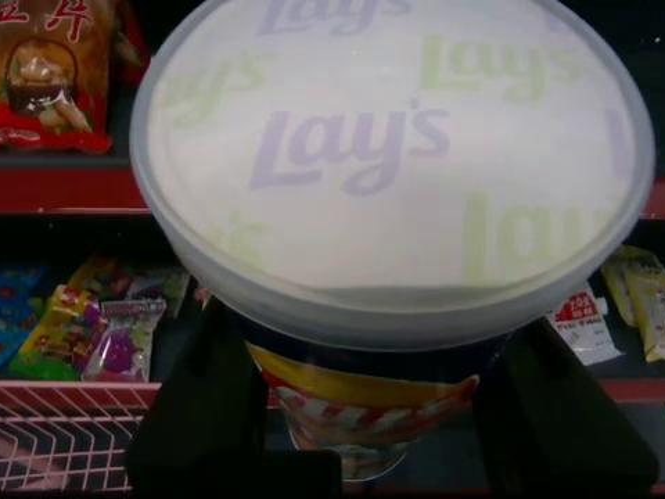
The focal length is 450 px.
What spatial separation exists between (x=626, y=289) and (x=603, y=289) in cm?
3.8

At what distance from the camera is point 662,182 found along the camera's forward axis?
1.349 feet

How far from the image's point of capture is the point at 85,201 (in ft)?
1.321

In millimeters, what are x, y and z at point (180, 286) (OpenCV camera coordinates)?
(-273, 69, 814)

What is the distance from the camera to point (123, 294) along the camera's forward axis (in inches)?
31.64

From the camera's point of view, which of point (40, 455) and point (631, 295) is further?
point (631, 295)

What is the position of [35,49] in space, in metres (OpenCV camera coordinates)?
(-0.271, -0.183, 0.410)

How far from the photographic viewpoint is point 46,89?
40.4 cm

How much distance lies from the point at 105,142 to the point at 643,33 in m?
0.702

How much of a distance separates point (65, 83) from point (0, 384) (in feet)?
1.001

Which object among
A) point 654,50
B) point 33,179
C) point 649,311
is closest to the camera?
point 33,179

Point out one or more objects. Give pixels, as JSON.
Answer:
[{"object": "pink cart", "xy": [24, 430]}, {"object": "chip can", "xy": [391, 139]}]

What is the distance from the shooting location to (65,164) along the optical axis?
0.398 meters

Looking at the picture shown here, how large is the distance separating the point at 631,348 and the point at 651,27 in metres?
0.511

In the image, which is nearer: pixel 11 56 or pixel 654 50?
pixel 11 56

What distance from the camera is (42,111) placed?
404mm

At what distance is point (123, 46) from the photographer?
1.664ft

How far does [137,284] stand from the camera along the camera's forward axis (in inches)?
32.15
